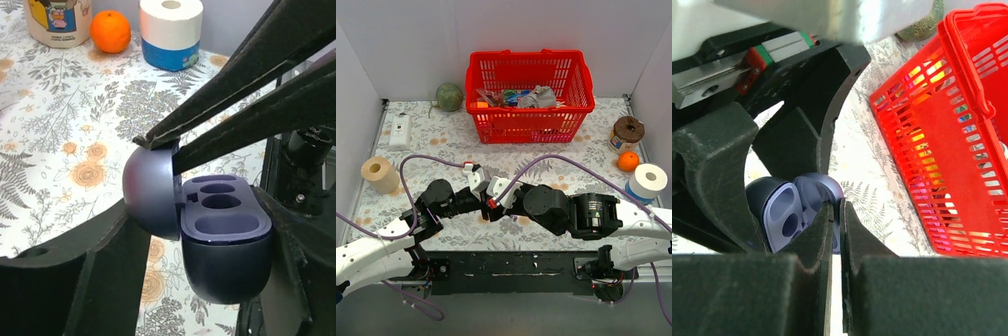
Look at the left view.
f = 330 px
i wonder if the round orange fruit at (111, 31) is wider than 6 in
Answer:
Nope.
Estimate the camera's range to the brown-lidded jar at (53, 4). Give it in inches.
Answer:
21.7 in.
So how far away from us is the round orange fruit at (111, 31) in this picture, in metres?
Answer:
0.590 m.
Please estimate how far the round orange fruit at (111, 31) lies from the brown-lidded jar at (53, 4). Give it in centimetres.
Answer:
10.1 cm.
